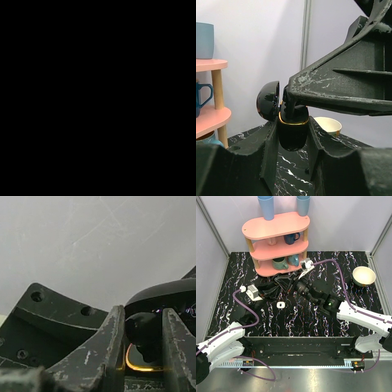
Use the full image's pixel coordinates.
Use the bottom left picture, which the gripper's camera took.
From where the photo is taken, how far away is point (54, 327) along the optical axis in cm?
20.0

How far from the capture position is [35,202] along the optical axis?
611 mm

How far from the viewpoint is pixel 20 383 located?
0.125 feet

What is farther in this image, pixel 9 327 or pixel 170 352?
pixel 9 327

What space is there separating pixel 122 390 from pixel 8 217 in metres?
0.55

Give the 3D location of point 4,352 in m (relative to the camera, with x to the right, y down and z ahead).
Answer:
(-0.051, 0.032, 0.196)

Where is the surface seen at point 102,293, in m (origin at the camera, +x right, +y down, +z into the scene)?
(0.011, -0.002, 0.734)

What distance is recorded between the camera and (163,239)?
2.413 ft

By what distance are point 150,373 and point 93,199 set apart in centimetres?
54.1

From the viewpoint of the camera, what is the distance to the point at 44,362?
0.657 ft

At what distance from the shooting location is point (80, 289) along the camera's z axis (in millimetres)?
713

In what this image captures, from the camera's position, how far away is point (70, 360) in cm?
9.3

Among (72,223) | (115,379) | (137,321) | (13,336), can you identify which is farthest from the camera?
(72,223)

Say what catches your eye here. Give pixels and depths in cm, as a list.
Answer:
- small black earbud [151, 326]: 14.4 cm

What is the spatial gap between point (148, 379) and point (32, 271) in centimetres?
53.6

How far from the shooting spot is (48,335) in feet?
0.68

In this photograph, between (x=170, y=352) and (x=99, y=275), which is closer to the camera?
(x=170, y=352)

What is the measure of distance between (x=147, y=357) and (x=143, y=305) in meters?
0.03
